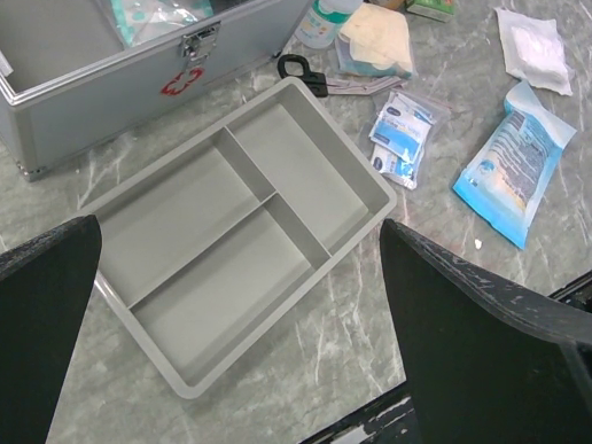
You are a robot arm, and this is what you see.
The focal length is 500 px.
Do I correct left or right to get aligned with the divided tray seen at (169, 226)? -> left
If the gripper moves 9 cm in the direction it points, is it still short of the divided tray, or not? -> Yes
